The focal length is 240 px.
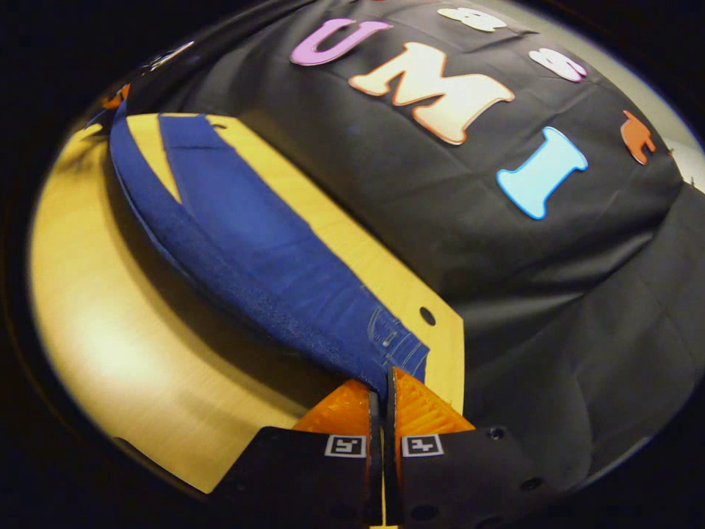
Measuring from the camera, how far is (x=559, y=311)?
0.511 meters

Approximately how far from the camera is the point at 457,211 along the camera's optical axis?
483 millimetres

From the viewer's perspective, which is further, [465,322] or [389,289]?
[465,322]

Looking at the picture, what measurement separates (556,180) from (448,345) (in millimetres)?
536

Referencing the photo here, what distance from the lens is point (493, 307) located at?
0.598 m

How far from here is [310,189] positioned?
0.535 meters

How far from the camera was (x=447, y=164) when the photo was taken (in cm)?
44.5

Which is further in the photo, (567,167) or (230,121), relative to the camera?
(230,121)

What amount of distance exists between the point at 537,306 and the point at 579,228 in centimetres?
30.3

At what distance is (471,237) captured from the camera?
0.505 metres

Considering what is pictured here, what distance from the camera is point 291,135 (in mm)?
527

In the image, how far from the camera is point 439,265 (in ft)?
1.870

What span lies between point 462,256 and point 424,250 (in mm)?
98

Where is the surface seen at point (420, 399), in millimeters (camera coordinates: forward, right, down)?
(89, 29, 71)

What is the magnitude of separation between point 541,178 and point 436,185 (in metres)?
0.276

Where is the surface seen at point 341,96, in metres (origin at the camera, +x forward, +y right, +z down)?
(0.437, -0.046, -0.467)

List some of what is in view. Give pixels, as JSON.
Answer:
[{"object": "yellow table", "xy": [97, 331]}]
